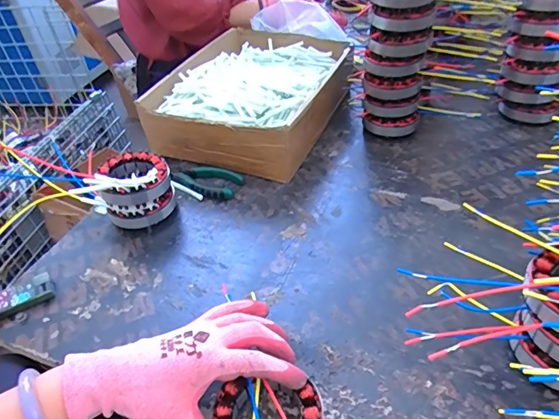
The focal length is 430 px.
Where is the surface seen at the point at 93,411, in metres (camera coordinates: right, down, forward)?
(-0.132, 0.144, 0.308)

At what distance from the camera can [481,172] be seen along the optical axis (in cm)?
59.5

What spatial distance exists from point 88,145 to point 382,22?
40.12 inches

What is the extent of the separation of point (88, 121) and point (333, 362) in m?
1.143

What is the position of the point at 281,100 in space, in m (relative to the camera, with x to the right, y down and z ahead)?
(0.003, -0.158, 0.627)

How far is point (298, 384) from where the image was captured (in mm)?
343

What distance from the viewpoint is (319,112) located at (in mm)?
639

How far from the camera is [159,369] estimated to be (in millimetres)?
319

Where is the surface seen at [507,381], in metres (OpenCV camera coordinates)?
(0.197, 0.148, 0.373)

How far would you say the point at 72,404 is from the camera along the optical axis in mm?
299

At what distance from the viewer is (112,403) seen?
310 mm

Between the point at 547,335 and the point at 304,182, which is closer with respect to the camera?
the point at 547,335

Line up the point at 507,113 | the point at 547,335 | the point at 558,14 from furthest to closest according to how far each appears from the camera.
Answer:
the point at 507,113
the point at 558,14
the point at 547,335

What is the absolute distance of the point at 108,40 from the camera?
117.2 cm

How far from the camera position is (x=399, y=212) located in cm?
54.3

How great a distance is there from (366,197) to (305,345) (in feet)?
0.768

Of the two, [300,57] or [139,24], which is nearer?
[300,57]

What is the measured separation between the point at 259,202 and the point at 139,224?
0.509ft

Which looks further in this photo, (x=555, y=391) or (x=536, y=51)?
(x=536, y=51)

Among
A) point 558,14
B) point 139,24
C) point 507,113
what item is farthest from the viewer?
point 139,24

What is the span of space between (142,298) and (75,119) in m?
0.941

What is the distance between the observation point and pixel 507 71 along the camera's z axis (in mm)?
646

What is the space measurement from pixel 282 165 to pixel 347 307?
22.2 centimetres
